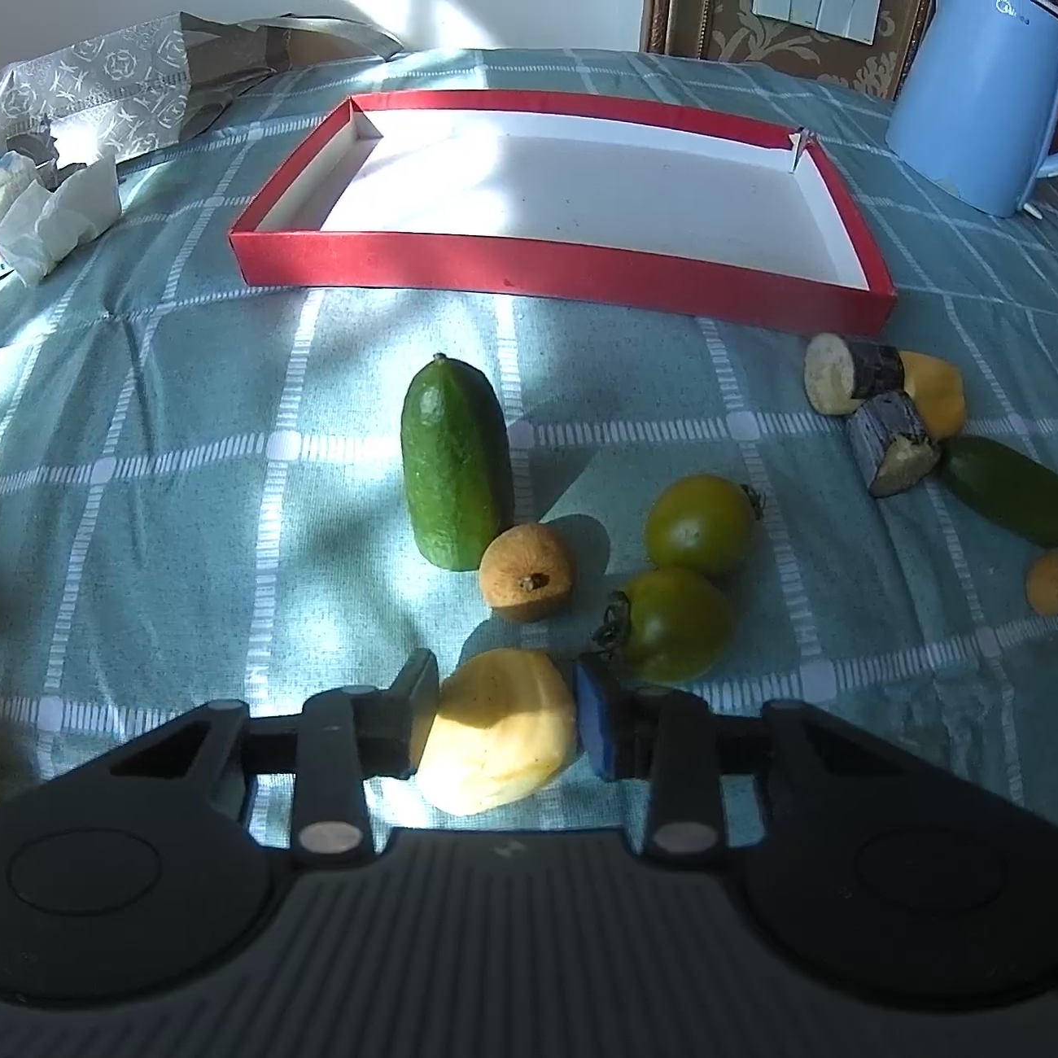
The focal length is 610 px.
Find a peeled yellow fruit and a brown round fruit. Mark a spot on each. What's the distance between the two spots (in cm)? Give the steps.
Peeled yellow fruit: pixel (503, 725), depth ≈ 13.3 cm
Brown round fruit: pixel (526, 570), depth ≈ 17.2 cm
Difference across the image ≈ 3.3 cm
Depth difference = 17.2 - 13.3 = 3.9 cm
Straight-line distance = √(difference across the image² + depth difference²) = √(3.3² + 3.9²) = 5.1 cm
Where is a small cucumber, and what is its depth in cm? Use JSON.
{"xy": [1000, 483], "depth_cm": 19.1}
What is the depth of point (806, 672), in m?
0.177
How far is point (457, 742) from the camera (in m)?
0.132
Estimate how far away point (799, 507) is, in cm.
21.0
